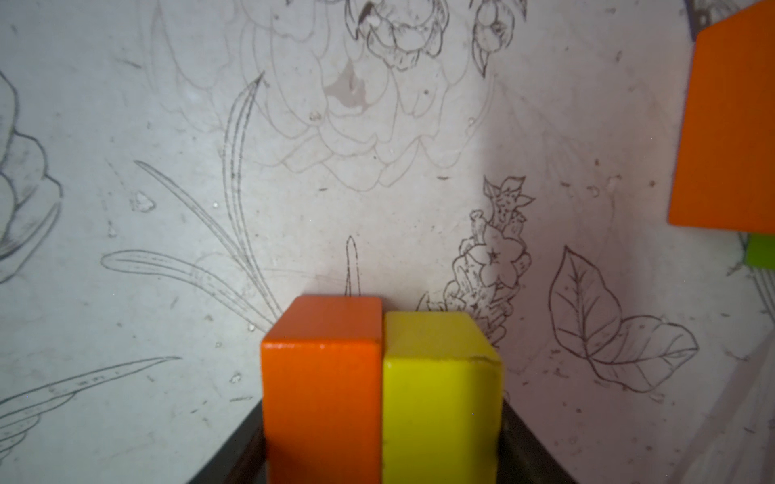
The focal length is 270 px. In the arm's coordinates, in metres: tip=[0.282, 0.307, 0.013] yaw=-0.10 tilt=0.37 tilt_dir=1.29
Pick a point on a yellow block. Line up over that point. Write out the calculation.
Yellow block: at (440, 398)
Going straight down, the gripper lands at: (381, 392)
Error right in the picture ≈ 0.013 m
Error up in the picture ≈ 0.014 m (as if seen from straight overhead; perspective puts the point's pixel below the landing spot)
Picture right, in the arm's axes = (cos(yaw), sin(yaw)) = (cos(-0.10), sin(-0.10)) = (0.995, -0.100)
Picture up, in the arm's axes = (-sin(yaw), cos(yaw)) = (0.100, 0.995)
Move = error right × picture right + error up × picture up = 0.013 × (0.995, -0.100) + 0.014 × (0.100, 0.995) = (0.014, 0.013) m
Goal = tip + move = (0.282, 0.307) + (0.014, 0.013) = (0.296, 0.320) m
Distance to move = √(0.014² + 0.013²) = 0.019 m
Lined up already (within 0.02 m)? 0.019 < 0.02, so yes
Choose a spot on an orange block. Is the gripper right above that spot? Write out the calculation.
Orange block: at (323, 389)
Going straight down, the gripper lands at: (381, 392)
Error right in the picture ≈ -0.017 m
Error up in the picture ≈ 0.017 m
Picture right, in the arm's axes = (cos(yaw), sin(yaw)) = (cos(-0.10), sin(-0.10)) = (0.995, -0.100)
Picture up, in the arm's axes = (-sin(yaw), cos(yaw)) = (0.100, 0.995)
Move = error right × picture right + error up × picture up = -0.017 × (0.995, -0.100) + 0.017 × (0.100, 0.995) = (-0.015, 0.019) m
Goal = tip + move = (0.282, 0.307) + (-0.015, 0.019) = (0.267, 0.326) m
Distance to move = √((-0.015)² + 0.019²) = 0.024 m
Lined up (within 0.02 m)? 0.024 ≥ 0.02, so no
